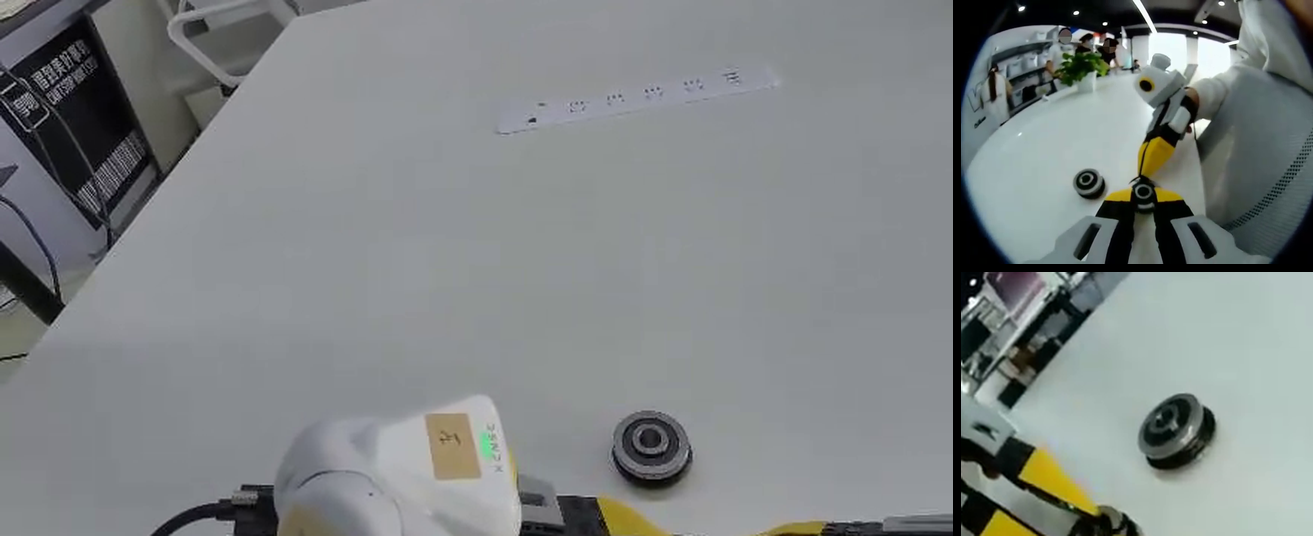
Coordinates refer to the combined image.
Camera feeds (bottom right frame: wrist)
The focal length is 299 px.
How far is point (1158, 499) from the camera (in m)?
0.152
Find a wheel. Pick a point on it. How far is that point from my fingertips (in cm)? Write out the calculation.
Where the fingertips would meet: pixel (1110, 524), depth: about 12.5 cm
Wheel: pixel (1179, 432), depth: about 14.7 cm
Forward = object depth - fingertip depth = 14.7 - 12.5 = 2.2 cm
Right of the fingertips: about 3.5 cm
Down from the fingertips: about -4.0 cm
Total distance = sqrt(forward^2 + right^2 + down^2) = sqrt(2.2^2 + 3.5^2 + (-4.0)^2) = 5.8 cm
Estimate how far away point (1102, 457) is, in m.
0.225
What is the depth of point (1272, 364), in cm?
15.5
